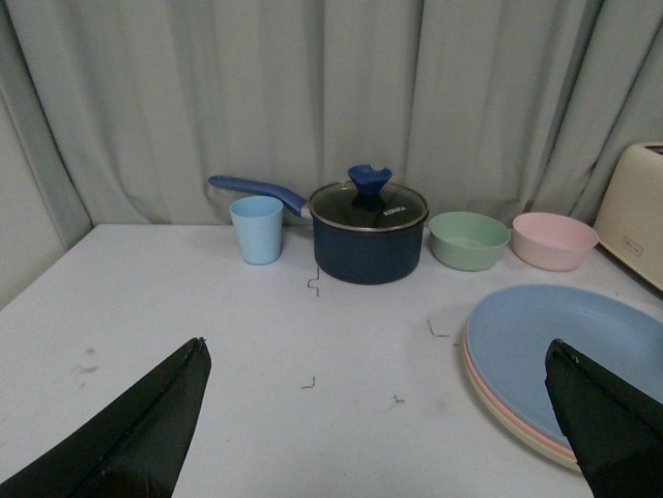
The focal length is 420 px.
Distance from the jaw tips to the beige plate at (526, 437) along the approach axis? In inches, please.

5.6

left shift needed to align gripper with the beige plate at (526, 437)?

Nope

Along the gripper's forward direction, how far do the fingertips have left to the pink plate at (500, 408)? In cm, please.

16.8

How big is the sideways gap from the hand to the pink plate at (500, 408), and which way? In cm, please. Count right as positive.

+14.0

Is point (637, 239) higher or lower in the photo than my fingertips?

Higher

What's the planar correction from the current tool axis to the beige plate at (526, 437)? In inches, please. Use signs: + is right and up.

[+6.0, -9.1]

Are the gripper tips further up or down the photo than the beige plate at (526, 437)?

Up

